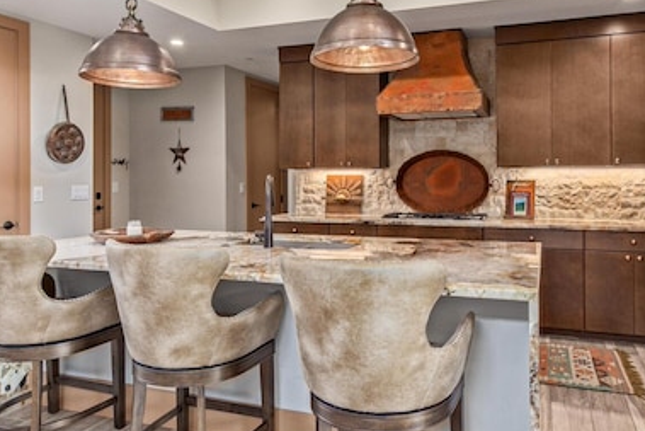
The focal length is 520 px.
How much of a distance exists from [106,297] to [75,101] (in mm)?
2928

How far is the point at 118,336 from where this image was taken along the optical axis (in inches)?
107

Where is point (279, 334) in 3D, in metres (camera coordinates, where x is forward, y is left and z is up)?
(2.53, 0.18, -0.55)

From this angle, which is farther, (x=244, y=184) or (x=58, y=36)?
(x=244, y=184)

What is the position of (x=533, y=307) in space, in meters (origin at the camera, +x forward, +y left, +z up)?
(1.64, -0.69, -0.30)

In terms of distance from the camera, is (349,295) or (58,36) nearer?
(349,295)

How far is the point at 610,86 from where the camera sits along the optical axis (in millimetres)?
3844

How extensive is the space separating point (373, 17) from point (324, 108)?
2.94m

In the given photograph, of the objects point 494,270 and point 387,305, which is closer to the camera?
point 387,305

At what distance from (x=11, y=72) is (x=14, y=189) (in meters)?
0.94

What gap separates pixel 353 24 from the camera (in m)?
2.08

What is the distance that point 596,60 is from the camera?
3.88 meters

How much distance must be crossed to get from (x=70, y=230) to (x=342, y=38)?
12.5 feet

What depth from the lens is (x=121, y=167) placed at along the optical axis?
6.40 m

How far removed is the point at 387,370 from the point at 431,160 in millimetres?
3458

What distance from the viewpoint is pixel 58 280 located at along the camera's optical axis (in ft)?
10.5

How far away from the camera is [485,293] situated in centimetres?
167

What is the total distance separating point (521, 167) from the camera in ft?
14.1

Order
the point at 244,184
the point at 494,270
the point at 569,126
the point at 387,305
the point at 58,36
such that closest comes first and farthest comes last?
the point at 387,305 < the point at 494,270 < the point at 569,126 < the point at 58,36 < the point at 244,184

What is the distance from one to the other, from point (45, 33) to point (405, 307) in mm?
4412

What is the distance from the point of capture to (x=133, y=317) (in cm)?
211

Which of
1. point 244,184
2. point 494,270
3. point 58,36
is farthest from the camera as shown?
point 244,184

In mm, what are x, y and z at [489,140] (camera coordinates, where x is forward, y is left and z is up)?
(4582, -1549, 692)
